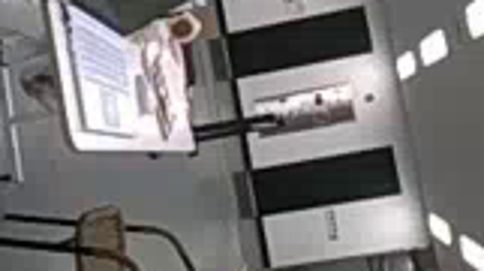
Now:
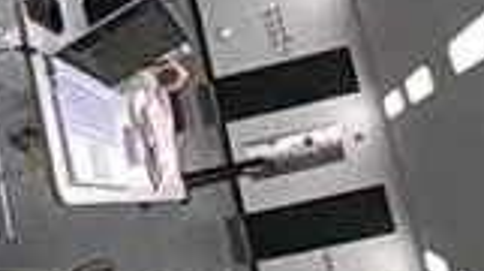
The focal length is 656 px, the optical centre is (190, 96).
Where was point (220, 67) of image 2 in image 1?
[234, 22]
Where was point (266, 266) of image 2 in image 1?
[270, 220]
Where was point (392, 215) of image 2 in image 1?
[398, 176]
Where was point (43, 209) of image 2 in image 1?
[54, 154]
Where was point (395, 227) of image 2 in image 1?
[401, 188]
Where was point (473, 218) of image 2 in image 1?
[479, 183]
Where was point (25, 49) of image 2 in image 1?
out of view
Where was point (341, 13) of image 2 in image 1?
out of view
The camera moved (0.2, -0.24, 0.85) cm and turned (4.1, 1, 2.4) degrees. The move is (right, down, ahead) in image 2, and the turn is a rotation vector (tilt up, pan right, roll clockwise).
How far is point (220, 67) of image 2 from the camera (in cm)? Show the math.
Match in image 1: (234, 22)
Lens distortion: small
Corrected for the turn = (234, 22) rotated by (-4.1, -1, -2.4) degrees = (220, 68)
Parallax in y = 68 - 67 = 1 px, too small to triangulate
Depth ≈ 978.4 cm
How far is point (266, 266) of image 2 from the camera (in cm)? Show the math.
Match in image 1: (270, 220)
Lens distortion: small
Corrected for the turn = (270, 220) rotated by (-4.1, -1, -2.4) degrees = (266, 266)
Parallax in x = 266 - 266 = 0 px, too small to triangulate
Depth ≈ 998.3 cm
